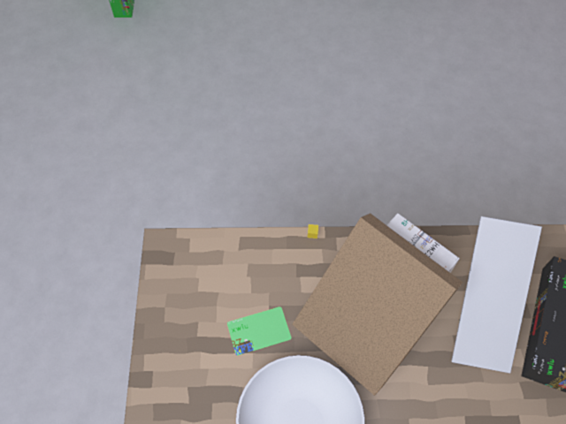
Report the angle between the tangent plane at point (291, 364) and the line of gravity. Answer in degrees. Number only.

28

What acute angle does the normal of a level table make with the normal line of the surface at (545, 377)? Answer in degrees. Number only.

89

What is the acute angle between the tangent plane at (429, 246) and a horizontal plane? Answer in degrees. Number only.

0

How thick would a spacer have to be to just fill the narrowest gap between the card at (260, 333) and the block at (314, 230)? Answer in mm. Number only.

127

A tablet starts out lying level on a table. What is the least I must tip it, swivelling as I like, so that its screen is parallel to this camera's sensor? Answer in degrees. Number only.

29

